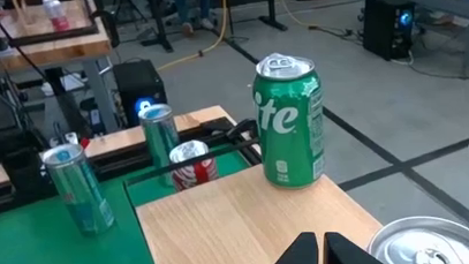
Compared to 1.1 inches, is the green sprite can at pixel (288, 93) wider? Yes.
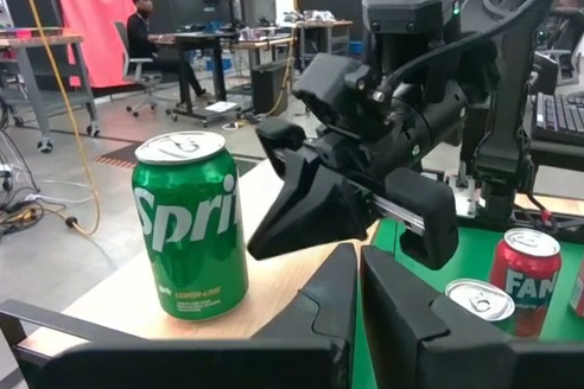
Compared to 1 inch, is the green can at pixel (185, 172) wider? Yes.
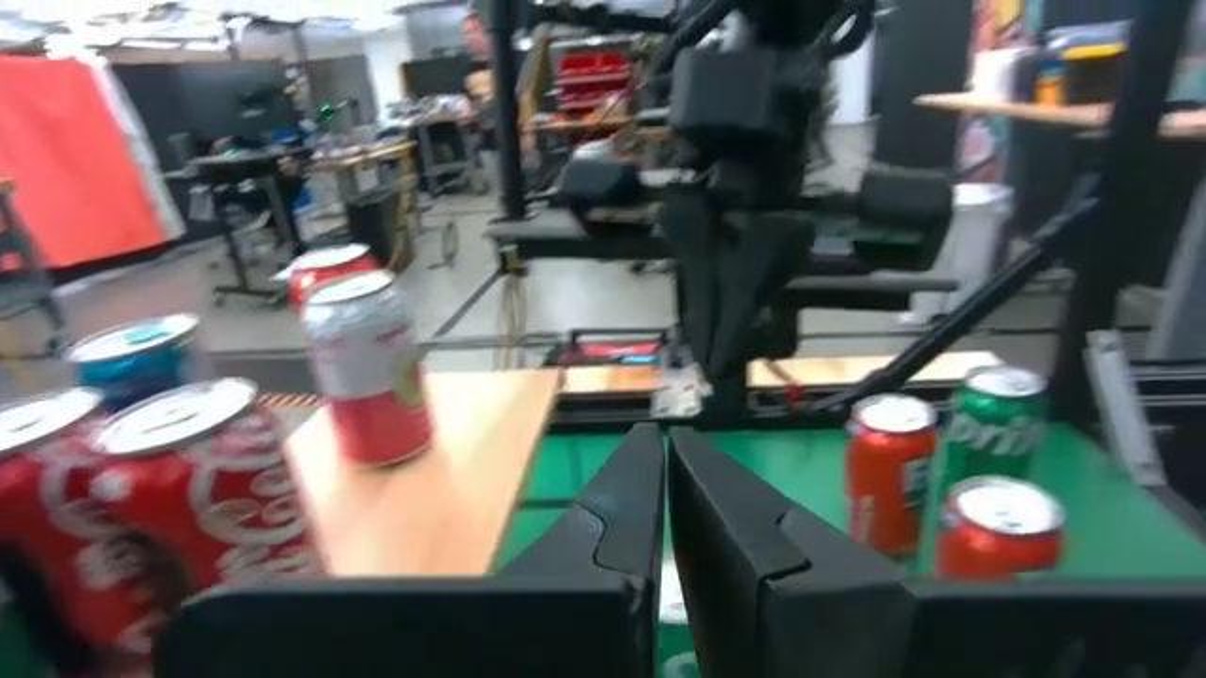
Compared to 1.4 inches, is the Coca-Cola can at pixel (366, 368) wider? Yes.
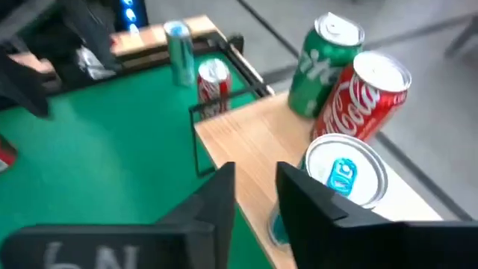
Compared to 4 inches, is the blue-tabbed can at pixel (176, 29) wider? No.
